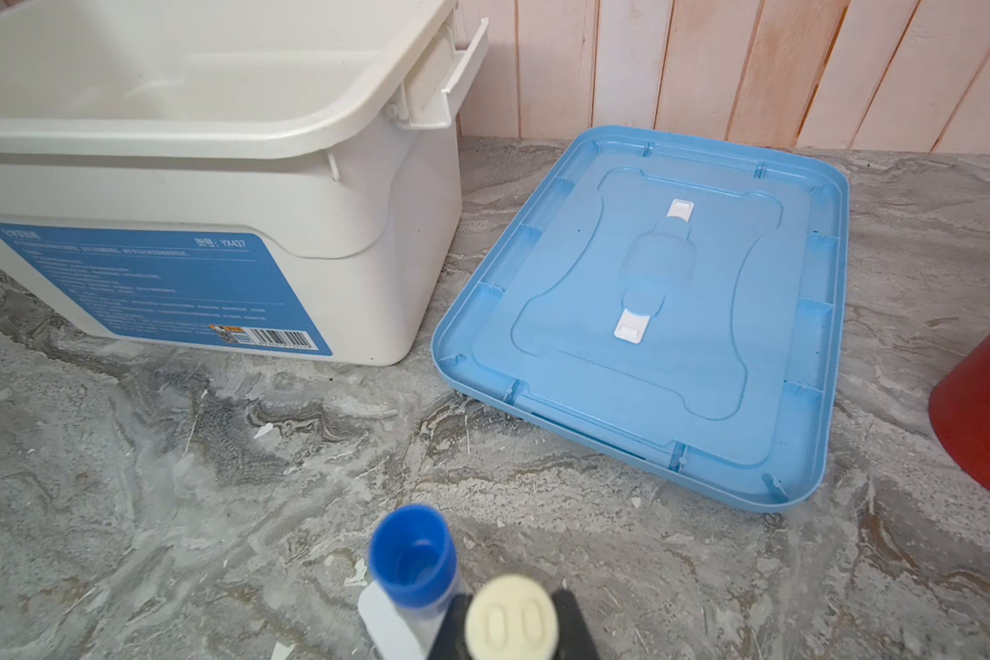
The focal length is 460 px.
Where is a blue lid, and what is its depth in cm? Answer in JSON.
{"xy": [645, 317], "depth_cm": 32.8}
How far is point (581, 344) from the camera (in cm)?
31.9
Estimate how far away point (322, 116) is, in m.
0.18
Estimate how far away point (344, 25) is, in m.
0.35
